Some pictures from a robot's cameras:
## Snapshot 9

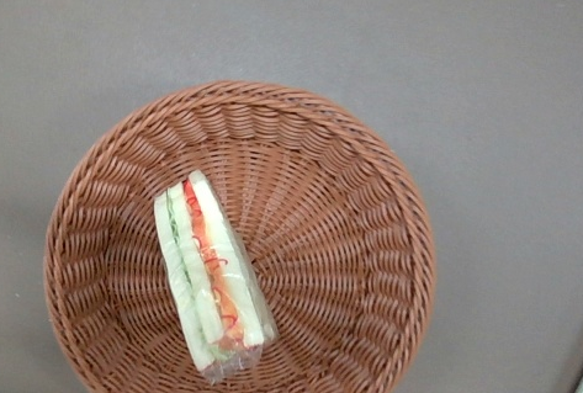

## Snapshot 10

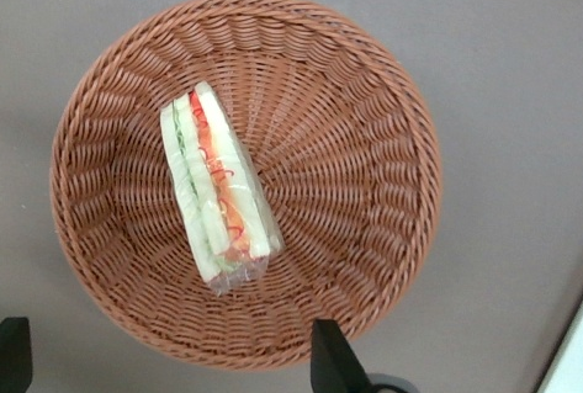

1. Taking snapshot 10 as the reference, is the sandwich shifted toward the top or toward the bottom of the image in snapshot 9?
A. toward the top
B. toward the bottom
B.
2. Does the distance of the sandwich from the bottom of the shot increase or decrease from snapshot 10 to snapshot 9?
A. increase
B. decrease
B.
